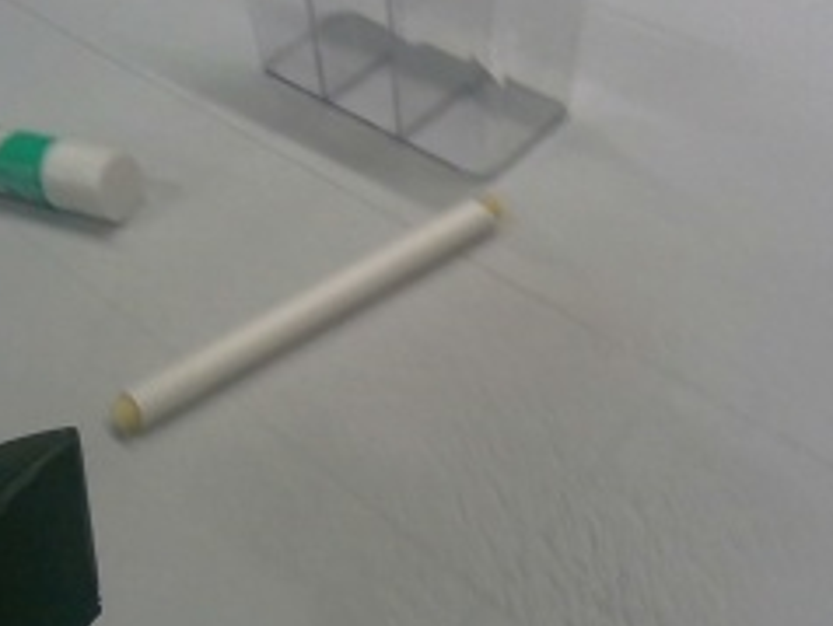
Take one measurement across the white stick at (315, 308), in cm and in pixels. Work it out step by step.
Physical span ≈ 14.8 cm
Edge pixels: (112, 422), (497, 208)
Span in the image = √((497 − 112)² + (422 − 208)²) = 440 px
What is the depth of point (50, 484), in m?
0.080
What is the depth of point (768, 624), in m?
0.193
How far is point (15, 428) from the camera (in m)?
0.240
